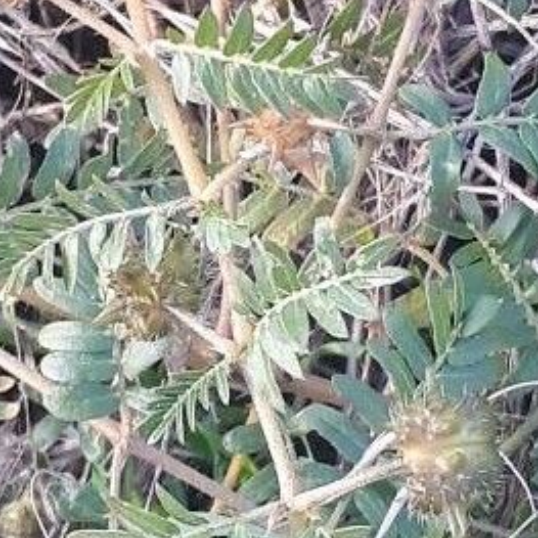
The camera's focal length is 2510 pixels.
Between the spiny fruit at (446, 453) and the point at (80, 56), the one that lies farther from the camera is the point at (80, 56).
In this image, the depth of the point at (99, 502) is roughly 13.2 inches.
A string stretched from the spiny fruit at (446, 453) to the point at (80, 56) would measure 4.6 inches.
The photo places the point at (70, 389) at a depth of 12.7 inches.
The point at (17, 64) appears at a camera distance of 15.1 inches.
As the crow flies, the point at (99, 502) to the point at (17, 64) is 3.2 inches.
